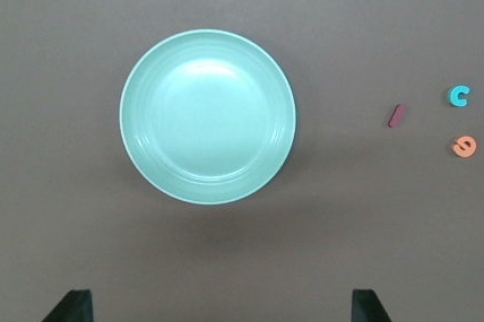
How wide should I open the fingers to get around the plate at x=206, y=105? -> About 19.6 cm.
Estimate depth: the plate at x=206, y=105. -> About 50.7 cm.
